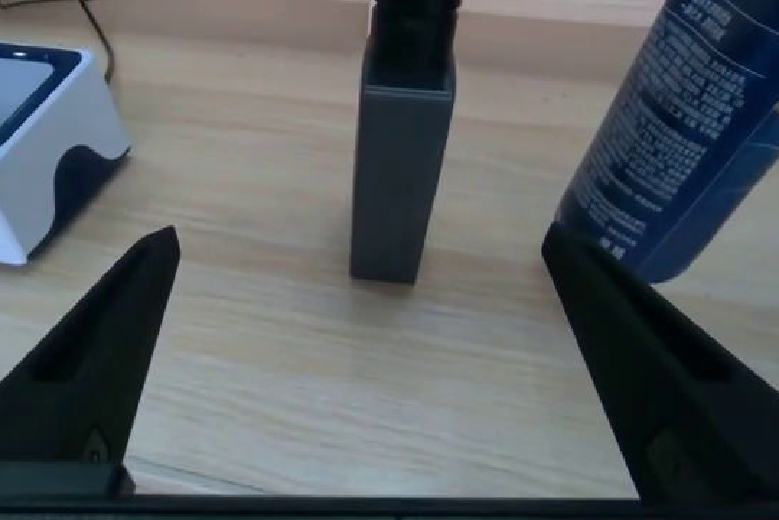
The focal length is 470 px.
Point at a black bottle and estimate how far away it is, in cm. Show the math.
Position in the image: (410, 70)
Edge pixels: (358, 135), (444, 142)
Apparent size = sqrt((444 - 358)^2 + (142 - 135)^2) = 86 px
Real size ≈ 3.2 cm
Depth = focal length * real size / apparent size = 470 * 3.2 / 86 = 17.5 cm
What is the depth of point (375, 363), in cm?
21.1
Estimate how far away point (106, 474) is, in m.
0.062
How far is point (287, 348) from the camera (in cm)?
21.6
